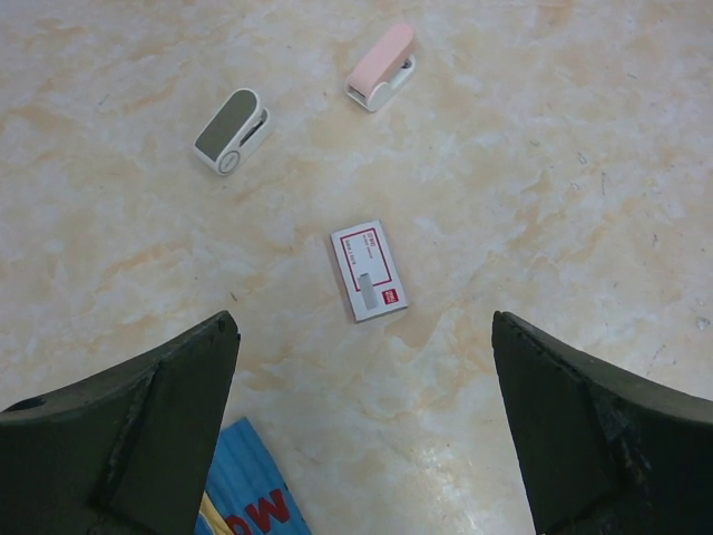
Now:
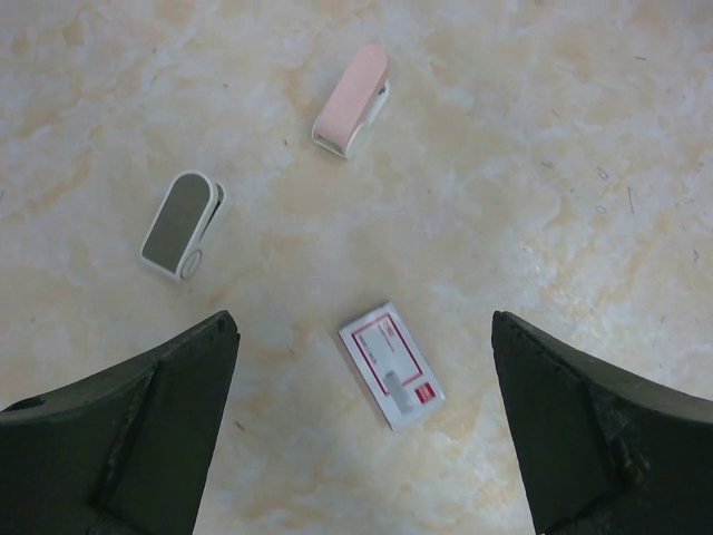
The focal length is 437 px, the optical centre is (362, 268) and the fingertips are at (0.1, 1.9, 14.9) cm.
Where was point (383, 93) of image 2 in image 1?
[408, 68]
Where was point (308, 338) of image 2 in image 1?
[306, 240]
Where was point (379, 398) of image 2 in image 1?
[351, 293]
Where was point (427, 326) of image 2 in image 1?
[405, 248]
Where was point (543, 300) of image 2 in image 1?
[509, 249]
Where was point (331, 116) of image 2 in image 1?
[360, 71]
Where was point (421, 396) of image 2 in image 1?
[386, 298]
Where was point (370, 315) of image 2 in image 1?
[359, 227]
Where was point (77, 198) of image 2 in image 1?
[158, 108]
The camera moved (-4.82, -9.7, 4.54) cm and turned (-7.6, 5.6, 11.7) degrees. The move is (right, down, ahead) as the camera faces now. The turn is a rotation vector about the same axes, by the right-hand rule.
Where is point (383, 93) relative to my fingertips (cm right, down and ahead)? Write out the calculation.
Same point in image 1: (408, 68)
Lens distortion: small
With the camera's turn undone = (408, 68) rotated by (7.6, -5.6, -11.7) degrees = (316, -8)
Parallax in y = -8 − 93 = -101 px
Pixels from centre = -8 − 268 = -276 px
Depth = (focal length × move down − pixels from centre × move ahead) / parallax = (437 × (-9.7) − (-276) × 4.54) / (-101) = (-4238.9 − (-1253.04)) / (-101) = -2985.86 / (-101) = 29.6 cm
Right of the camera = (x − centre x) × depth / focal length = (383 − 362) × 29.6 / 437 = 1.4 cm
Down from the camera = (y − centre y) × depth / focal length = (93 − 268) × 29.6 / 437 = -11.9 cm
From the fingertips = (right, down, depth) − fingertips = (1.4, -11.9, 29.6) − (0.1, 1.9, 14.9) = (1.3, -13.8, 14.7) cm
Would the fingertips close on that exact spot? no
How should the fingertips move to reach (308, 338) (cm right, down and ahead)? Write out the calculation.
Same point in image 1: (306, 240)
Lens distortion: small
With the camera's turn undone = (306, 240) rotated by (7.6, -5.6, -11.7) degrees = (250, 197)
Parallax in y = 197 − 338 = -141 px
Pixels from centre = 197 − 268 = -71 px
Depth = (focal length × move down − pixels from centre × move ahead) / parallax = (437 × (-9.7) − (-71) × 4.54) / (-141) = (-4238.9 − (-322.34)) / (-141) = -3916.56 / (-141) = 27.8 cm
Right of the camera = (x − centre x) × depth / focal length = (308 − 362) × 27.8 / 437 = -3.4 cm
Down from the camera = (y − centre y) × depth / focal length = (338 − 268) × 27.8 / 437 = 4.5 cm
From the fingertips = (right, down, depth) − fingertips = (-3.4, 4.5, 27.8) − (0.1, 1.9, 14.9) = (-3.5, 2.6, 12.9) cm
Would the fingertips close on that exact spot? no
